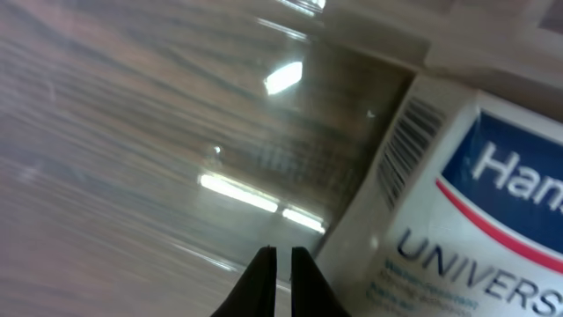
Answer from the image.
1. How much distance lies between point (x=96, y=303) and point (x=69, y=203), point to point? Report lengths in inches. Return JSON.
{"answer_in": 2.8}
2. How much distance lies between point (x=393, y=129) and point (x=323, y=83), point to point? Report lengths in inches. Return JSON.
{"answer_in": 1.2}
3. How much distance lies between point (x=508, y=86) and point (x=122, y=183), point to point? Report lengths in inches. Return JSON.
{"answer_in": 6.4}
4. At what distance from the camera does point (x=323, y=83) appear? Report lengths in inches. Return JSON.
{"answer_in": 4.1}
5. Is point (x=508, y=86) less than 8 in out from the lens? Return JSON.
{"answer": true}
